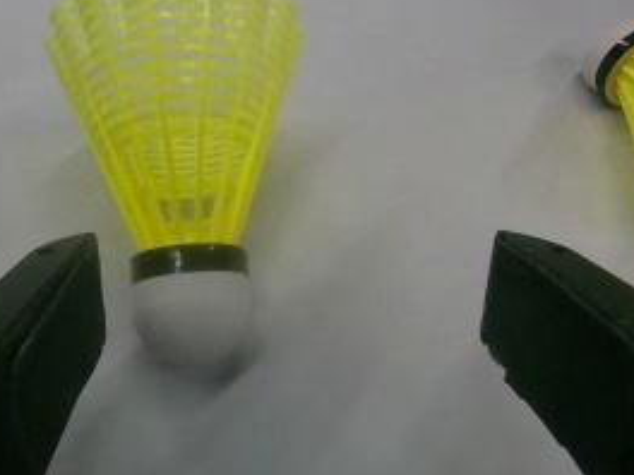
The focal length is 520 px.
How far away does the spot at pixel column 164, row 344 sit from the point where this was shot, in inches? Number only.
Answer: 4.2
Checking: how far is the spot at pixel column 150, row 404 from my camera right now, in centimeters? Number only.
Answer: 11.2
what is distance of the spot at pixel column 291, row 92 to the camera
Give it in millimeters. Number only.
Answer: 177
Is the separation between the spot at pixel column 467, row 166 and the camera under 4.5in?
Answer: nope
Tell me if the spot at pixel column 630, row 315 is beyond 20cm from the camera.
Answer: nope
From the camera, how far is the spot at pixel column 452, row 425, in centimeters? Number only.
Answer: 12.6
